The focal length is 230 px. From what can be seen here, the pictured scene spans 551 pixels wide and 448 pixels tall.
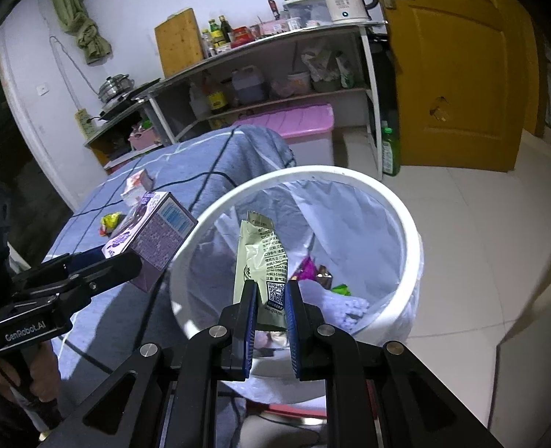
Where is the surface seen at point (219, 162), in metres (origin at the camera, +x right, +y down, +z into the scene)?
(-0.096, -0.107, 0.373)

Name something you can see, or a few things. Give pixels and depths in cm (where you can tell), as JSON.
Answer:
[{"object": "green-grey foil wrapper", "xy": [259, 260], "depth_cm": 13.9}, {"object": "open bin", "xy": [410, 242], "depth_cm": 16.3}, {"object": "tiled floor", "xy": [472, 278]}]

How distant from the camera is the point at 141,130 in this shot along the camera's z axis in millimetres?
1008

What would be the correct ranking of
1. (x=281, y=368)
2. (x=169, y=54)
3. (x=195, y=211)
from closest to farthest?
(x=281, y=368), (x=195, y=211), (x=169, y=54)

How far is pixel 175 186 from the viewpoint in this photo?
35.6 centimetres

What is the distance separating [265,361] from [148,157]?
630 millimetres

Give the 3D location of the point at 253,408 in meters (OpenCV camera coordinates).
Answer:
(-0.034, 0.305, 0.283)

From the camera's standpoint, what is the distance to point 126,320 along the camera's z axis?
0.605 ft

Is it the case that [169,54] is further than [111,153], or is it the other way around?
[111,153]

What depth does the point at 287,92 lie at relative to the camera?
1027 mm

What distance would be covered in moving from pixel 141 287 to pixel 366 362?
14.6cm

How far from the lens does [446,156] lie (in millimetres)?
878

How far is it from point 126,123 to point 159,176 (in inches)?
45.79

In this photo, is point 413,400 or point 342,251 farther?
point 342,251

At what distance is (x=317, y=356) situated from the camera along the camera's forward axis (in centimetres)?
6.9

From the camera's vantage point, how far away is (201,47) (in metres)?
0.98

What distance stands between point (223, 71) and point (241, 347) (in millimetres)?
1376

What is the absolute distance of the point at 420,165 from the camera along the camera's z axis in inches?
38.14
